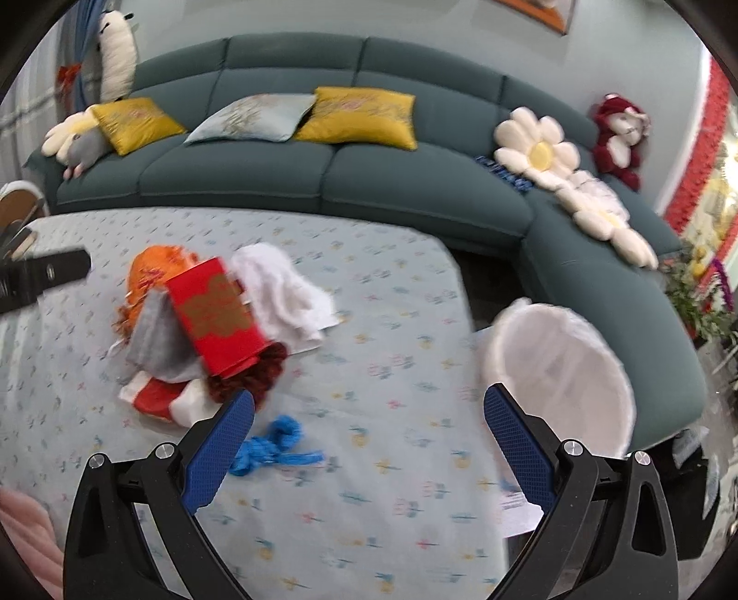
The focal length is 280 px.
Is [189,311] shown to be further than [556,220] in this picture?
No

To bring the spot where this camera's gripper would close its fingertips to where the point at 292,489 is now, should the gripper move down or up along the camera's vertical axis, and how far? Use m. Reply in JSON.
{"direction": "down", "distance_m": 0.111}

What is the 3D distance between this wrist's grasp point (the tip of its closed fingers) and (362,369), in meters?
0.161

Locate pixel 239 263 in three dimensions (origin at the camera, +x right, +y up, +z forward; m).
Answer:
(-0.138, 0.050, 0.277)

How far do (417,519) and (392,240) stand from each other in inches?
15.33

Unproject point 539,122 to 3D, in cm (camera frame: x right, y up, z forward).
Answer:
(86.9, 96.9, 104.2)

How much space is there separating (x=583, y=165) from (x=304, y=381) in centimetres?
175.8

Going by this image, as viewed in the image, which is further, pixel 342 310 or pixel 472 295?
pixel 472 295

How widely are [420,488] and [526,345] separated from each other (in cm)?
30.0

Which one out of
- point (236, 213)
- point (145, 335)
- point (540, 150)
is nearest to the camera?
point (145, 335)

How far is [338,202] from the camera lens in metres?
0.815

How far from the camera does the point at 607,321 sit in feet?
1.662

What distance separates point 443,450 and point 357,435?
82mm

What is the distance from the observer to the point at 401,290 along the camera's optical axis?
0.376 metres

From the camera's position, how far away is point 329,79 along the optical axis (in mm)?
1005

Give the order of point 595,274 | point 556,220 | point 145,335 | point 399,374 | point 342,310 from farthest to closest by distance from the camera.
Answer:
point 556,220 > point 595,274 > point 342,310 > point 399,374 > point 145,335

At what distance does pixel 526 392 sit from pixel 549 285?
0.401 meters

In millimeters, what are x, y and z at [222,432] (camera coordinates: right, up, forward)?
(-49, -40, 80)

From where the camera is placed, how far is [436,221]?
850mm

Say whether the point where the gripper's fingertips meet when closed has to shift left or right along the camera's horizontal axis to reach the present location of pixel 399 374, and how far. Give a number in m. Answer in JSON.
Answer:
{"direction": "right", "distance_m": 0.028}

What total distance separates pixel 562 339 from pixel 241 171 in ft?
3.043

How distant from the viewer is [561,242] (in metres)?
0.718

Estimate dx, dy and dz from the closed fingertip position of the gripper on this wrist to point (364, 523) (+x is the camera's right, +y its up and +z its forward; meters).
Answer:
(-0.006, -0.137, 0.058)

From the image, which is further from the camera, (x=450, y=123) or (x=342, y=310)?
(x=450, y=123)

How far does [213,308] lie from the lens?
0.206 metres

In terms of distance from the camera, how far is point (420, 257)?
435 millimetres

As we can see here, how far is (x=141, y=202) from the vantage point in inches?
29.39
